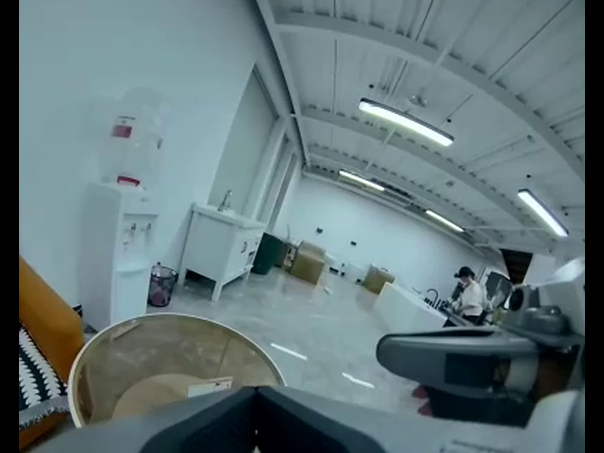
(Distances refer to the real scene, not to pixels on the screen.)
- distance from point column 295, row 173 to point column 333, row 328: 12.1 ft
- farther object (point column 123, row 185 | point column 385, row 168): point column 385, row 168
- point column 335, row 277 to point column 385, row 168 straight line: 8.7 ft
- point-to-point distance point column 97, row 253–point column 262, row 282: 6.9 ft
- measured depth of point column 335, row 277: 16.6 ft
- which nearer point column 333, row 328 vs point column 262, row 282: point column 333, row 328
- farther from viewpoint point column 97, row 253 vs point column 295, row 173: point column 295, row 173
